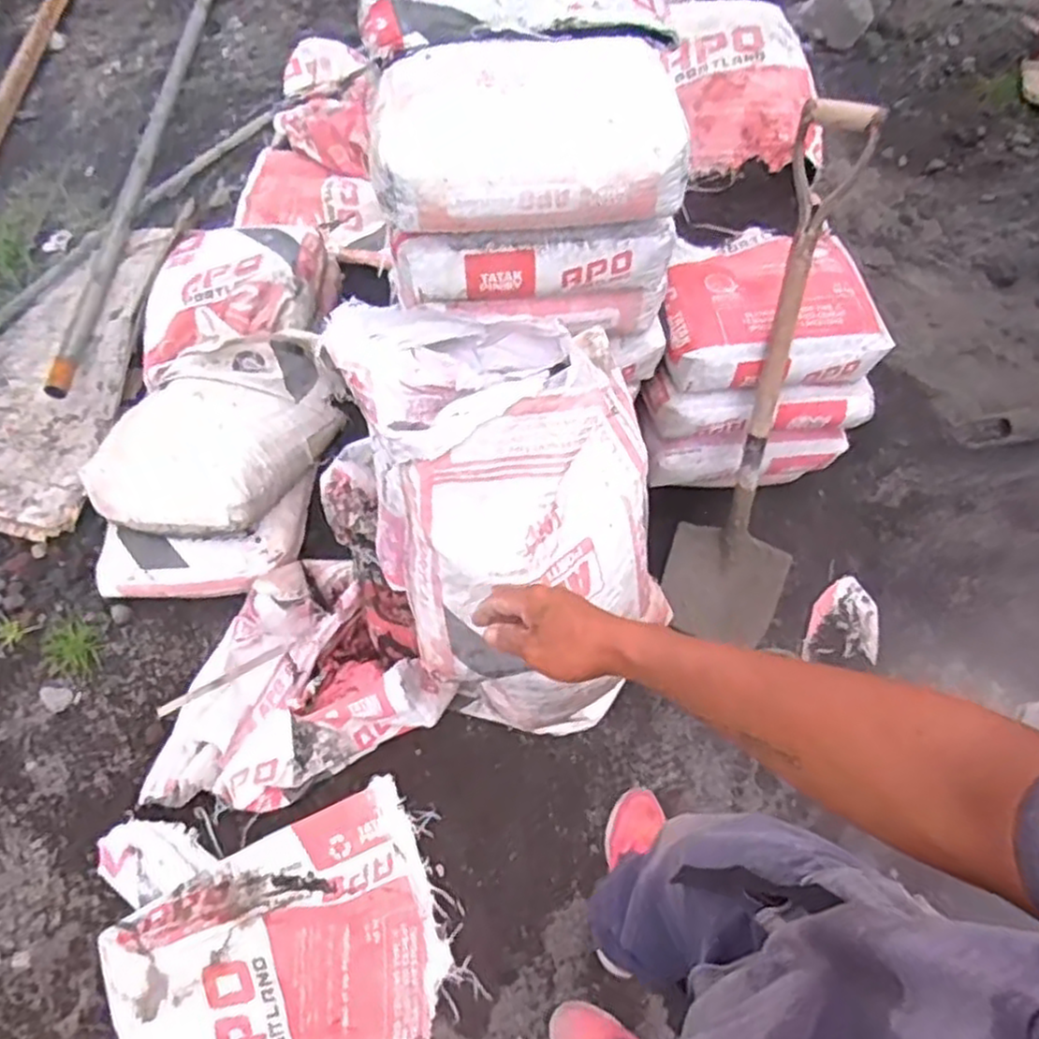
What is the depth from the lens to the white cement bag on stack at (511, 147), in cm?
92.2
